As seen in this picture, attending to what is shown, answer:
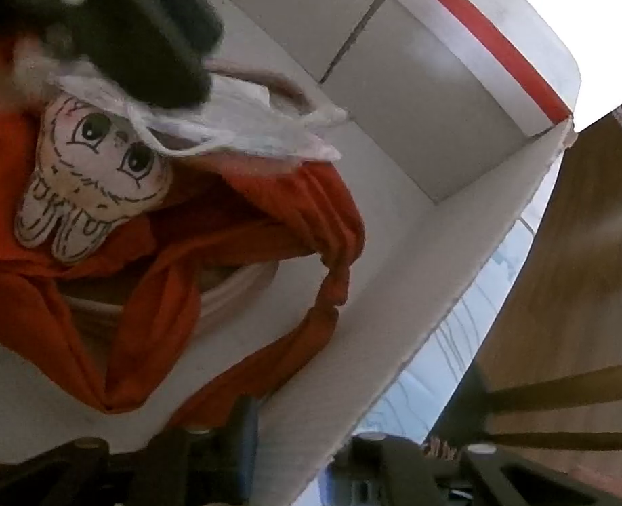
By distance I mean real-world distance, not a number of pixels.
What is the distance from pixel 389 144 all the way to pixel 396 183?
2.2 centimetres

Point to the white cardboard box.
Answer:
(433, 264)

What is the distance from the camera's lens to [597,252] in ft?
5.35

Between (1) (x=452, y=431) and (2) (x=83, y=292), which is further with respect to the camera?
(1) (x=452, y=431)

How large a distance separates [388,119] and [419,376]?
0.14 metres

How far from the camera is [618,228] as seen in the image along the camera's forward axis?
5.749 ft

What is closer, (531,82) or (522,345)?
(531,82)

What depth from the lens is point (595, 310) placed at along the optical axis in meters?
1.52

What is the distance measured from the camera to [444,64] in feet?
0.74

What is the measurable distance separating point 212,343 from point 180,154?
9.6cm

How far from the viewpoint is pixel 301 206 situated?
170mm

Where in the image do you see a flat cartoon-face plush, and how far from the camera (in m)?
(91, 169), 0.147 m

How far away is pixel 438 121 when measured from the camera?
0.25 metres

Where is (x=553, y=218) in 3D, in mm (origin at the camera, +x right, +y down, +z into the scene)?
(818, -128, 1565)

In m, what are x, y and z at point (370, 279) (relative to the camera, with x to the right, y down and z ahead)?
(0.030, 0.013, 0.257)

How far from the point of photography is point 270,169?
6.54 inches

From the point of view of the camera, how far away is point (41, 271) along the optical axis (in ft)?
0.51

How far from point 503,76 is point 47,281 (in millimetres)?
205

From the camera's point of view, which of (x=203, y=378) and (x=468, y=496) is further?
(x=203, y=378)
